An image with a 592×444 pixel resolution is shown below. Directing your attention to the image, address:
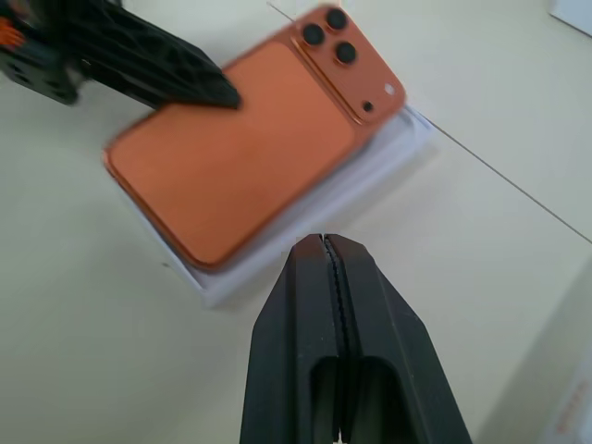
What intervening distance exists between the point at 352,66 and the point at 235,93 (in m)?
0.066

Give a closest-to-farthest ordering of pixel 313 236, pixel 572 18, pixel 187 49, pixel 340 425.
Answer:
pixel 340 425 < pixel 313 236 < pixel 187 49 < pixel 572 18

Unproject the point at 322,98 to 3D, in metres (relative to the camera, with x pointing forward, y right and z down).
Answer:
(0.183, 0.016, -0.062)

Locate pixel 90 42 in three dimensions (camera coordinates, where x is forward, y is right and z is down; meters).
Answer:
(0.148, -0.082, -0.074)

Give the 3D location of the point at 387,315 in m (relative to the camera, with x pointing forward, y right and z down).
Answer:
(0.065, 0.017, 0.017)

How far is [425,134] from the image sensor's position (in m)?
0.229

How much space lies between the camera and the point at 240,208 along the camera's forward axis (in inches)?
6.40

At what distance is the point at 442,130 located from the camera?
23.5 centimetres

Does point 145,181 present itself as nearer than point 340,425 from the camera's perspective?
No

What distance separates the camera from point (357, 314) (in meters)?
0.064

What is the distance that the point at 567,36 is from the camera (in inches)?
11.94

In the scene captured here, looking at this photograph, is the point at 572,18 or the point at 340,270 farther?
the point at 572,18

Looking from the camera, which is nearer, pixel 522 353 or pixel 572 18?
pixel 522 353

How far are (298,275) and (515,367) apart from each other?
5.64 inches

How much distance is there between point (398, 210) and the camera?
0.199 metres

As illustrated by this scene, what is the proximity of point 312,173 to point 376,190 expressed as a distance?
0.046m

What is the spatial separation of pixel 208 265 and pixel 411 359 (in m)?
0.113

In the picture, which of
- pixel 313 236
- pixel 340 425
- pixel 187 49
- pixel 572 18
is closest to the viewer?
pixel 340 425

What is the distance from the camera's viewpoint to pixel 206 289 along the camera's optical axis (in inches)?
6.26

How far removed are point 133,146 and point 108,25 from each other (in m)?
0.049

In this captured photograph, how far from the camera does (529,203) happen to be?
0.216m

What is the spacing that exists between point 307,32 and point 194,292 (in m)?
0.138

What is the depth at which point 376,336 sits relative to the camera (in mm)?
61
